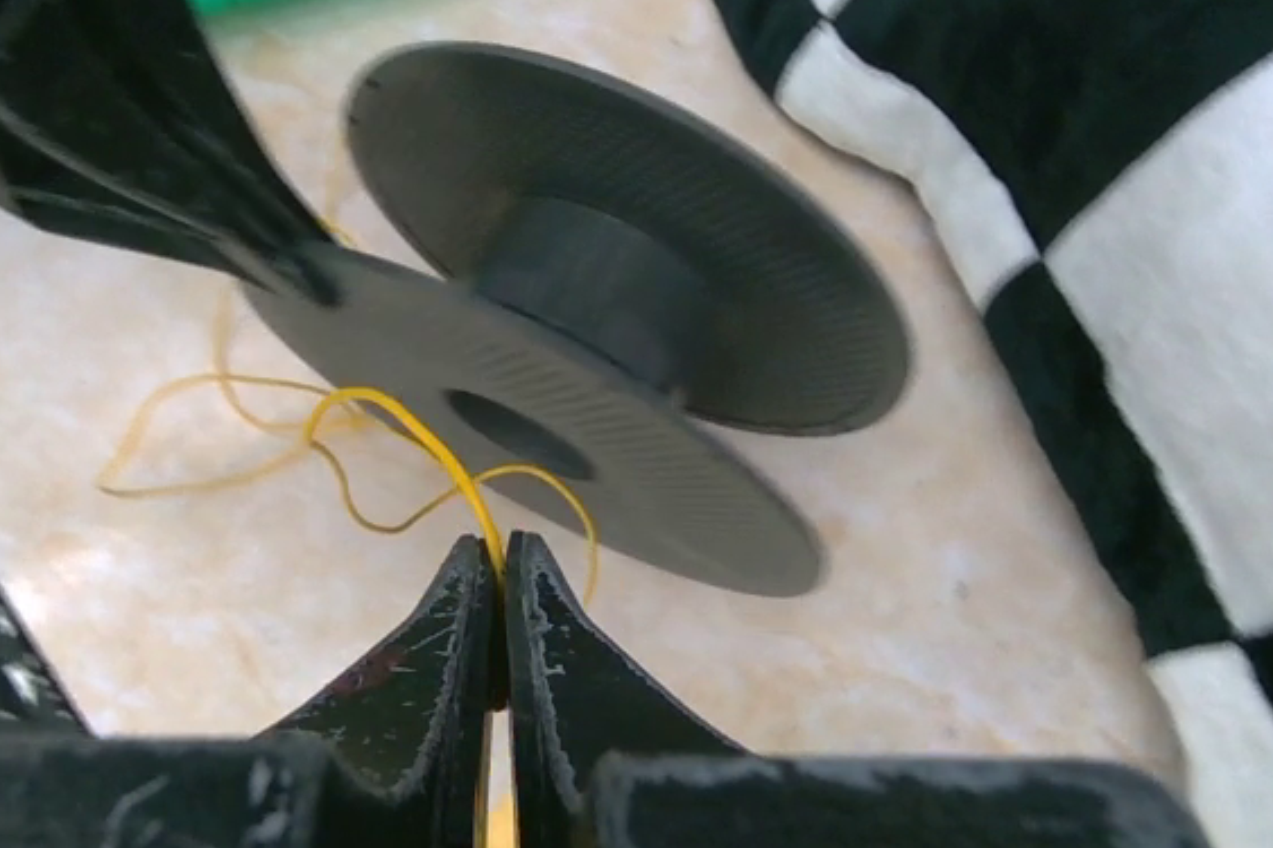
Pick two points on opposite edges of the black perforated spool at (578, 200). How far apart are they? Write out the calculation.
Real size ~ 17.6 cm
Opposite edges: (362, 78), (904, 384)
Apparent size = sqrt((904 - 362)**2 + (384 - 78)**2) = 622 px
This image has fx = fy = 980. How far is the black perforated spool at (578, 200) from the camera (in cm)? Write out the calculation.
Distance from the camera = focal length * real size / apparent size = 980 * 17.6 / 622 = 27.7 cm
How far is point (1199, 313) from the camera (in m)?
0.300
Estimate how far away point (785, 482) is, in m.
0.407
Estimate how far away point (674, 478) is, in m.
0.252
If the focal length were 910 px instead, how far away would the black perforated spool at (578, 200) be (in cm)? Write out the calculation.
Distance from the camera = focal length * real size / apparent size = 910 * 17.6 / 622 = 25.7 cm
